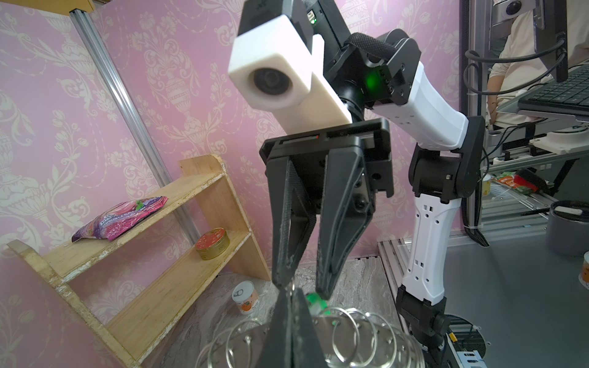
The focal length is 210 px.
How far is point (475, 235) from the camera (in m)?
0.651
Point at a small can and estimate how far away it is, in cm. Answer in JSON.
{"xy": [211, 244], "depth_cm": 62.4}
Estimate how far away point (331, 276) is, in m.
0.117
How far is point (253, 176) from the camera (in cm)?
74.8
